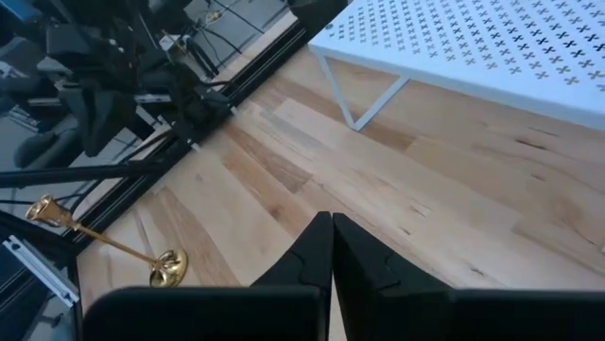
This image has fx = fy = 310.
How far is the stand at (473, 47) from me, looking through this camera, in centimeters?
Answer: 23.9 cm
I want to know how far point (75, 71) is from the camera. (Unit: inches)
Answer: 14.7 in
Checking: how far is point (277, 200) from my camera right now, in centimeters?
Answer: 44.7 cm
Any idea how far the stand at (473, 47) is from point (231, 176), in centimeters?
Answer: 39.7 cm
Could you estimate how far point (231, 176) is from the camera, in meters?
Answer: 0.525 m
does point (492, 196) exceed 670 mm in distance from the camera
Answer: no
